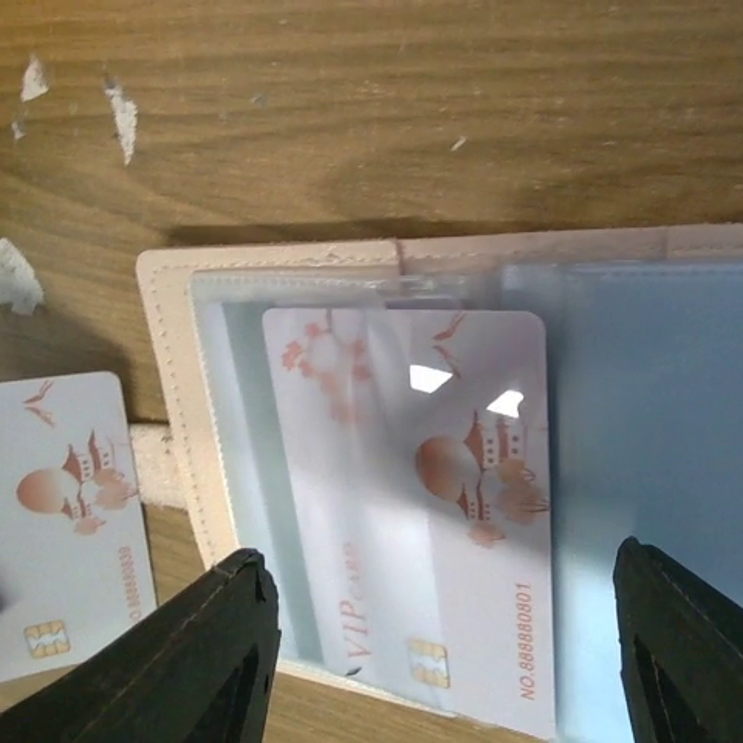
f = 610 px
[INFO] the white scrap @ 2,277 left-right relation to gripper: left
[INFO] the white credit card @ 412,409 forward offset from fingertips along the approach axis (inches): 0.9
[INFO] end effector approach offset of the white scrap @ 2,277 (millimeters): 71
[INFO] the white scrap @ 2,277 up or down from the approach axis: up
